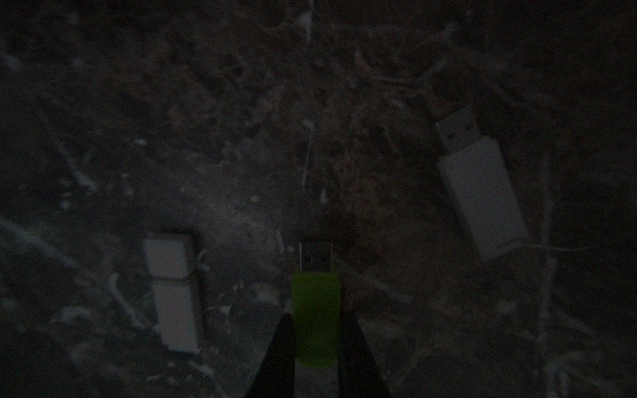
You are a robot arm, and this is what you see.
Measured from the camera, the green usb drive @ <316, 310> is 85 mm away.
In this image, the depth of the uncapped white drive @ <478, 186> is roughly 79 mm.
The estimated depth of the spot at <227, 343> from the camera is 116 mm.
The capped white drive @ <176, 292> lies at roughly 99 mm from the camera.
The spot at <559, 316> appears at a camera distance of 98 mm.
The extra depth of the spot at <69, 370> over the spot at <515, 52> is 56 mm.
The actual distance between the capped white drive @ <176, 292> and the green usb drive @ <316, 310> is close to 64 mm.
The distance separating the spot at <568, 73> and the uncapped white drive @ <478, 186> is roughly 45 mm.
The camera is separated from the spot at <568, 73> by 75 mm.
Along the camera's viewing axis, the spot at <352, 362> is 67 mm out.
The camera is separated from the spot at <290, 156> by 89 mm.
